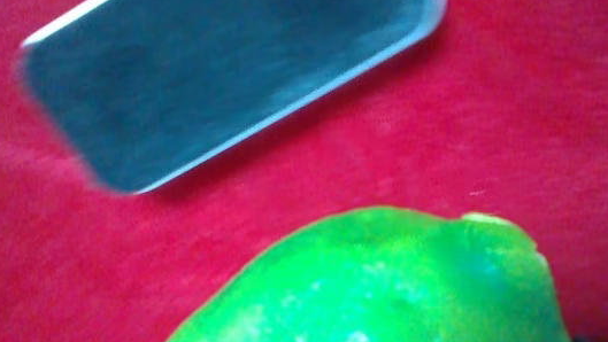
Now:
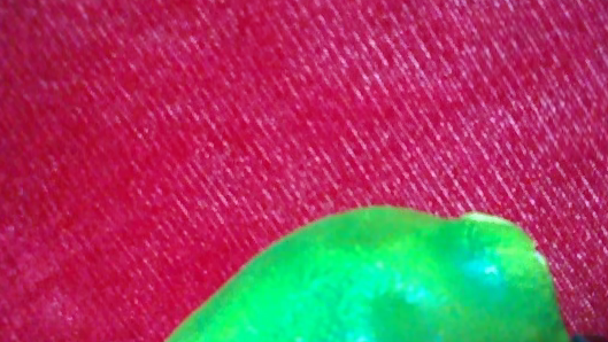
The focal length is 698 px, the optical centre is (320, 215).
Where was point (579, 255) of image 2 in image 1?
out of view
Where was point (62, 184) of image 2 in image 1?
out of view
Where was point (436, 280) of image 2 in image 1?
moved
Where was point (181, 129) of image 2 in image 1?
out of view
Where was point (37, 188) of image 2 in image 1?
out of view
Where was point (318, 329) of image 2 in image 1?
moved
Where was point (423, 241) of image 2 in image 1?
moved
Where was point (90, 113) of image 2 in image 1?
out of view
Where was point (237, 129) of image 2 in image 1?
out of view
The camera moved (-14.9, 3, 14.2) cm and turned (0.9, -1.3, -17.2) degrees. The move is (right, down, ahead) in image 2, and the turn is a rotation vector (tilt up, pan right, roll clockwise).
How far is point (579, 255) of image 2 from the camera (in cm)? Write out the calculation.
In image 1: out of view, so can't triangulate
Depth by eye: about 13.7 cm
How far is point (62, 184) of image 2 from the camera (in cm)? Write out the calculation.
In image 1: out of view, so can't triangulate
Depth by eye: about 14.6 cm
